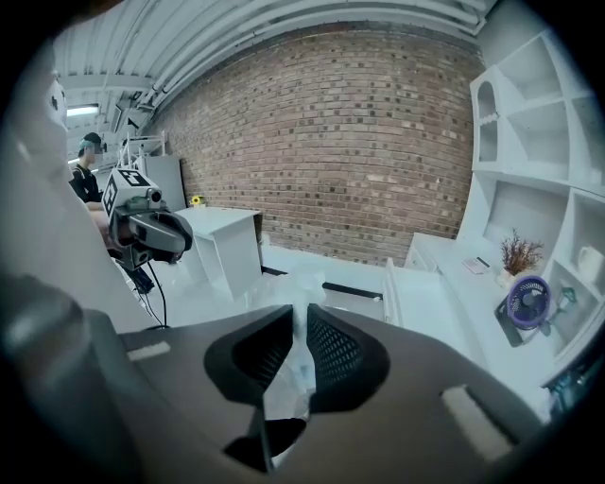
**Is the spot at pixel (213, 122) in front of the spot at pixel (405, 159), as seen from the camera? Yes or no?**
no

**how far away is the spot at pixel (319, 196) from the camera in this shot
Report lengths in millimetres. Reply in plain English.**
Roughly 1142 millimetres.

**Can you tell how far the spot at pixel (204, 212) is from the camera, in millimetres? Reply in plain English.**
Roughly 1414 millimetres from the viewpoint.

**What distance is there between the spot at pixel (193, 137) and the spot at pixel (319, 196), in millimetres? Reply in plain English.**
About 1822 millimetres, straight-line.

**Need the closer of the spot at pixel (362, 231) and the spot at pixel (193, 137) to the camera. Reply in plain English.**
Closer: the spot at pixel (362, 231)

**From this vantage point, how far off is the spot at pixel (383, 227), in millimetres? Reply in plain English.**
1055 millimetres or so.

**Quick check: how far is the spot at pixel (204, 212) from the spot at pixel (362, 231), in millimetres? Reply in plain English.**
Just about 1640 millimetres.

